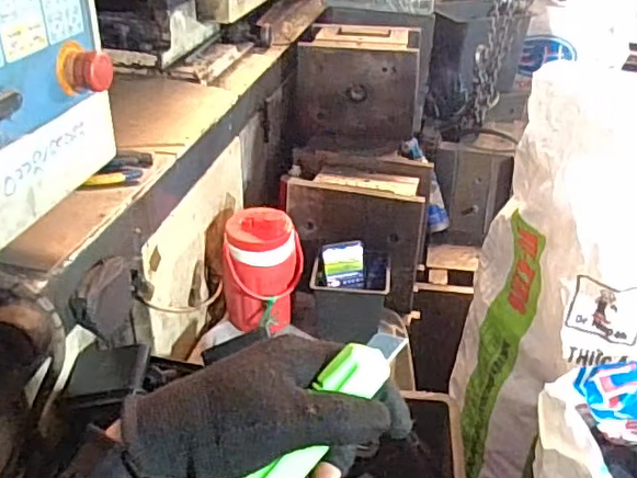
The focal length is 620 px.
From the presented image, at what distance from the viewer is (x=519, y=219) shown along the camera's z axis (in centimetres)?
86.6

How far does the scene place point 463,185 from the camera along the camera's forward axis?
1.523 m

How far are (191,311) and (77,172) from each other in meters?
0.457

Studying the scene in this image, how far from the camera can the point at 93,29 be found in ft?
2.074

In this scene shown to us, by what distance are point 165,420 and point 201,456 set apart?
0.024 metres

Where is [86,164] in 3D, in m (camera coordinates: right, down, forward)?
(-0.238, -0.077, 0.657)

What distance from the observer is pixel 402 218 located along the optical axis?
1.104m

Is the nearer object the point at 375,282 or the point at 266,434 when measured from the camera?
the point at 266,434

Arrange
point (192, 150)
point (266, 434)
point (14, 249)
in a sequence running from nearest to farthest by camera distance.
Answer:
point (266, 434)
point (14, 249)
point (192, 150)

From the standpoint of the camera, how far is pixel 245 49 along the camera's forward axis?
134.5 centimetres

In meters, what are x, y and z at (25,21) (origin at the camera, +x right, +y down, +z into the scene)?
(-0.246, -0.184, 0.539)

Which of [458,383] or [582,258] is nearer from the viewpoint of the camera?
[582,258]

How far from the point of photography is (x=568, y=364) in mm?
826

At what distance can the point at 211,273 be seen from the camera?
1.115m

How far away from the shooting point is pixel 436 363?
1.272 metres

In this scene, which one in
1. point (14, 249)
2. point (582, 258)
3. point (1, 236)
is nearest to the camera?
point (1, 236)

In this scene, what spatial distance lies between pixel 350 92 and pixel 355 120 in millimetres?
62

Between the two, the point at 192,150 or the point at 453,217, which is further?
the point at 453,217

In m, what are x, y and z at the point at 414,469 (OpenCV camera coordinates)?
(0.136, 0.323, 0.877)

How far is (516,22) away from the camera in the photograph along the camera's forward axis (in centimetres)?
140.7

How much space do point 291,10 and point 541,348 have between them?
3.904 feet

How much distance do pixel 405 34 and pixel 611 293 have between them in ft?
2.748

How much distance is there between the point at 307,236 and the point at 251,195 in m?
0.212
